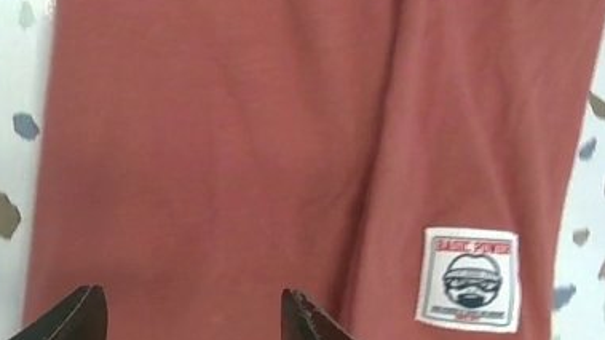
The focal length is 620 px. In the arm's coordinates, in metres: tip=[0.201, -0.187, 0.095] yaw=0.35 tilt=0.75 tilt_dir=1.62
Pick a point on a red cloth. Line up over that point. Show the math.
Red cloth: pixel (331, 18)
Going straight down, the gripper lands at: (138, 237)
Offset right in the picture ~ 0.074 m
Offset up in the picture ~ 0.081 m
Picture right, in the arm's axes = (cos(yaw), sin(yaw)) = (cos(0.35), sin(0.35)) = (0.939, 0.343)
Picture up, in the arm's axes = (-sin(yaw), cos(yaw)) = (-0.343, 0.939)
Move = offset right * picture right + offset up * picture up = 0.074 * (0.939, 0.343) + 0.081 * (-0.343, 0.939) = (0.042, 0.101) m
New position = tip + move = (0.201, -0.187) + (0.042, 0.101) = (0.243, -0.086) m
Distance to move = sqrt(0.042**2 + 0.101**2) = 0.109 m
Already lined up (within 0.02 m)? 0.109 >= 0.02, so no
